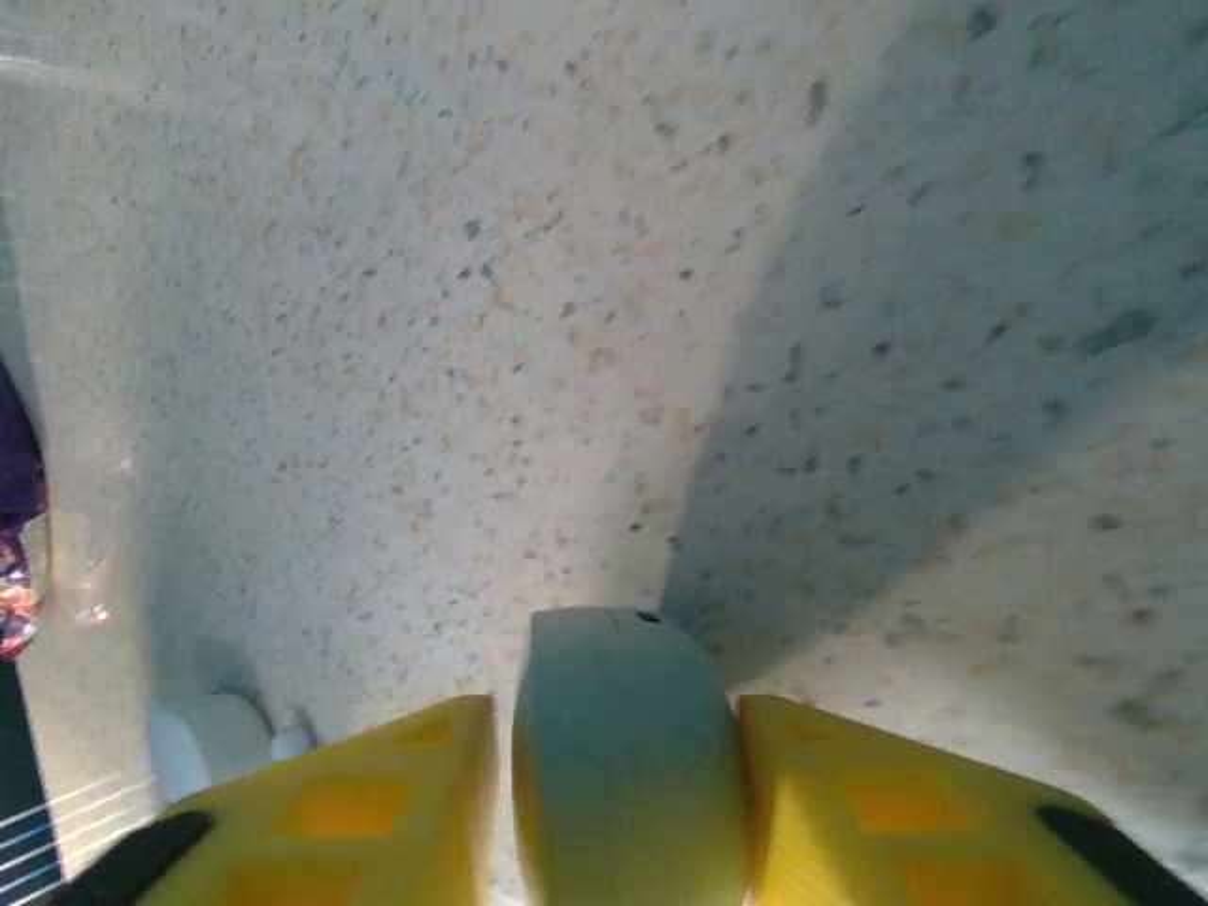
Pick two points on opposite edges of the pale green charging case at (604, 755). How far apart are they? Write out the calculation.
True span ≈ 2.6 cm
Edges: (514, 755), (740, 755)
Span in the image = 740 − 514 = 226 px
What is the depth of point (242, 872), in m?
0.06
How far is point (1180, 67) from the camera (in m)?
0.07
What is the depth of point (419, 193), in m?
0.15
